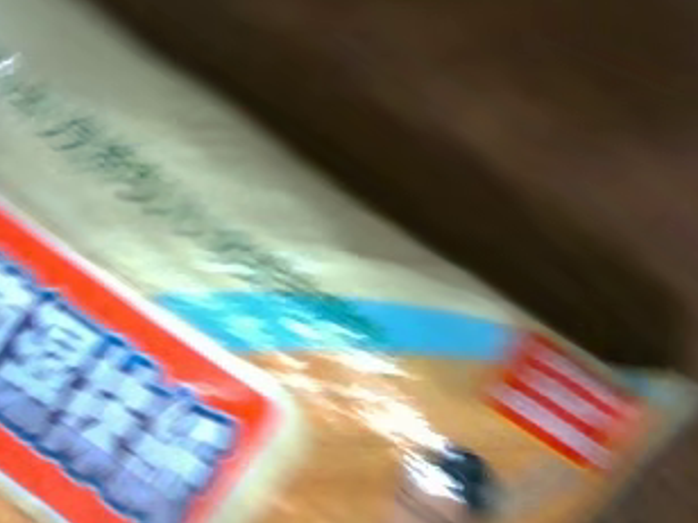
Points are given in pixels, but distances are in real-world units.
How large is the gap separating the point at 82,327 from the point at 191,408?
25 millimetres

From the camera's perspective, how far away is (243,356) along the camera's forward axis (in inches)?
5.25

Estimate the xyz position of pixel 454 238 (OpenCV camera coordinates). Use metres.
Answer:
(0.022, -0.005, 0.163)

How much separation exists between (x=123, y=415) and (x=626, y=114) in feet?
0.39

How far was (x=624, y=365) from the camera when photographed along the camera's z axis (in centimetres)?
16.7

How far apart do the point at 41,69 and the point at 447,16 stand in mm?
83

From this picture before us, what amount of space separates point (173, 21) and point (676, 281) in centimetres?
12.1

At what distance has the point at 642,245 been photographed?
0.543ft

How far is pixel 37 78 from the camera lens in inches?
5.25

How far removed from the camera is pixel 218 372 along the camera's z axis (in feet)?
0.44

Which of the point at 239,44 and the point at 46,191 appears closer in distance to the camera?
the point at 46,191

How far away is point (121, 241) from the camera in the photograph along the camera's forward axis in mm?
132

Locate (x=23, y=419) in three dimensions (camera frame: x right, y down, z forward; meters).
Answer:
(-0.062, 0.030, 0.131)

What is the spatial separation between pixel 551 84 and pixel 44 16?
0.340ft

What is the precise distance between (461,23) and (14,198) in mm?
97

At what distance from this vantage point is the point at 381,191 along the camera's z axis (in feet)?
0.53

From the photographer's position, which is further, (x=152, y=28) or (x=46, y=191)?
(x=152, y=28)

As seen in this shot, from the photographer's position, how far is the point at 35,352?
13.1cm

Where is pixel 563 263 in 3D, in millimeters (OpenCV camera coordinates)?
(45, 1, 165)

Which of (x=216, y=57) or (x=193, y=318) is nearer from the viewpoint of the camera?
(x=193, y=318)

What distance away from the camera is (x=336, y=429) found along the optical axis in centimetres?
13.6
